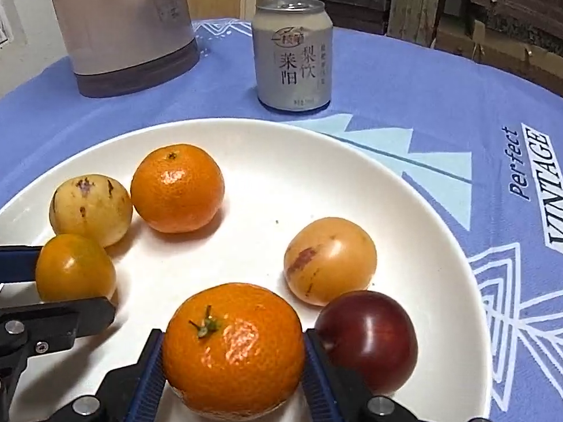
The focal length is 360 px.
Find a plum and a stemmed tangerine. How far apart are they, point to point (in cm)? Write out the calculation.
Plum: at (376, 339), depth ≈ 10.5 cm
Stemmed tangerine: at (231, 346), depth ≈ 9.7 cm
Difference across the image ≈ 4.7 cm
Depth difference = 10.5 − 9.7 = 0.8 cm
Total distance = √(difference across the image² + depth difference²) = √(4.7² + 0.8²) = 4.8 cm
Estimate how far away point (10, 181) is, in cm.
26.7
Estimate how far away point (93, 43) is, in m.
0.306
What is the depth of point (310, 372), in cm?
10.0
